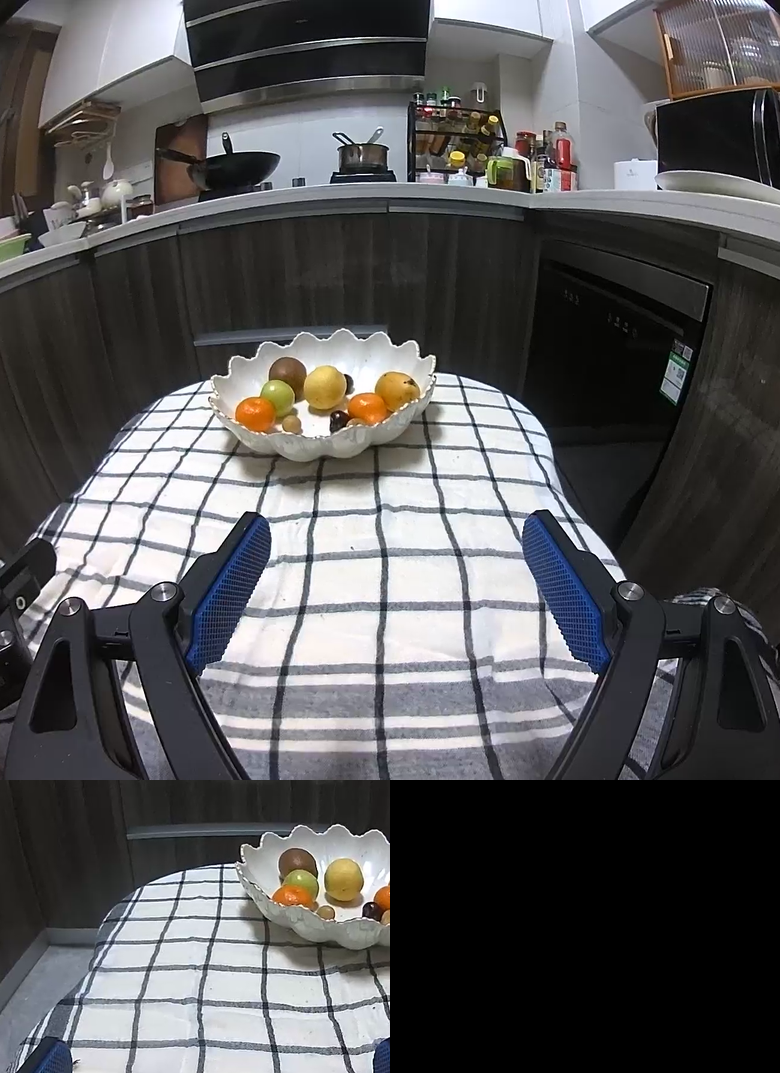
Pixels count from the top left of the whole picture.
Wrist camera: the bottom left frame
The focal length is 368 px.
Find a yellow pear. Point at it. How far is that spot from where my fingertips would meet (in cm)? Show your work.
Where the fingertips would meet: at (221, 1031), depth ~ 13.1 cm
Yellow pear: at (344, 879), depth ~ 44.5 cm
Ahead = object depth - fingertip depth = 44.5 - 13.1 = 31.4 cm
Right of the fingertips ~ 15.6 cm
Down from the fingertips ~ -10.6 cm
Straight-line distance = sqrt(ahead**2 + right**2 + down**2) = sqrt(31.4**2 + 15.6**2 + (-10.6)**2) = 36.6 cm
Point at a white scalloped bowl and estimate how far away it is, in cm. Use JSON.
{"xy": [353, 936], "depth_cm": 34.9}
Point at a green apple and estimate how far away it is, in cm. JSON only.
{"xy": [301, 882], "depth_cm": 44.6}
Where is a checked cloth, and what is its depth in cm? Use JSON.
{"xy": [227, 1007], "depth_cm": 33.4}
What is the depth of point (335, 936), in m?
0.360
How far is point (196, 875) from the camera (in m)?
0.588
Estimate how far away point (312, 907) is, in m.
0.418
